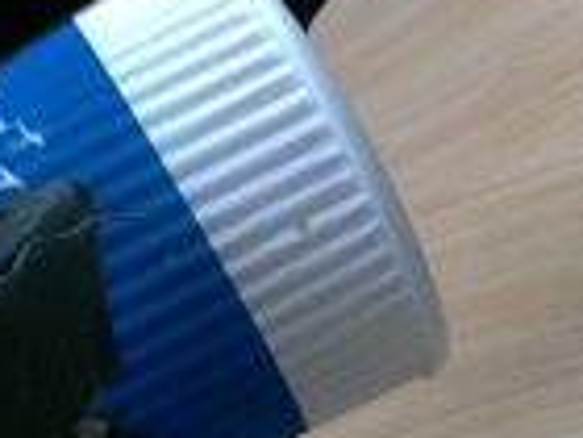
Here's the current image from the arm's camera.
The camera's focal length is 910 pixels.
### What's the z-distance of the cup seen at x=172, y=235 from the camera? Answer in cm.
11.4 cm

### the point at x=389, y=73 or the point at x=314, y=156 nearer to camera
the point at x=314, y=156

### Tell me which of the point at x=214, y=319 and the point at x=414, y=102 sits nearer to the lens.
the point at x=214, y=319

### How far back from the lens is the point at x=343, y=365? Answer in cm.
12.5 cm

